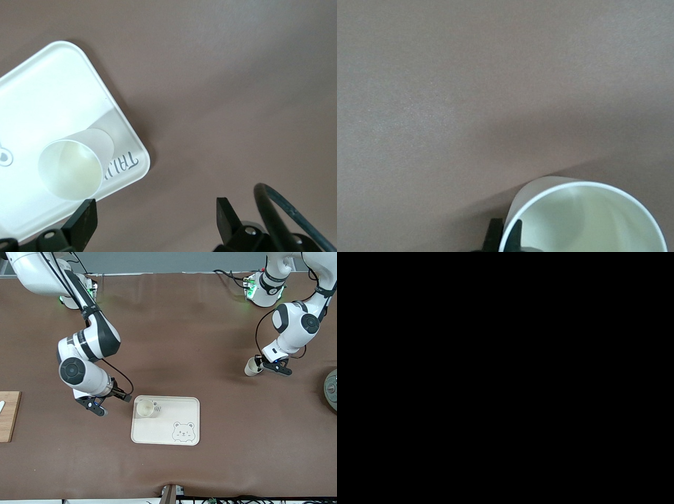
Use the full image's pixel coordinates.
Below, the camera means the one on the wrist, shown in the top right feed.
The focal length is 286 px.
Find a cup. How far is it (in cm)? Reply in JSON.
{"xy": [594, 245], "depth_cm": 19.1}
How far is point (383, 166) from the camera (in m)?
0.192
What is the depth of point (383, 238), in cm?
19.4
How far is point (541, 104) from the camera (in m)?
0.201
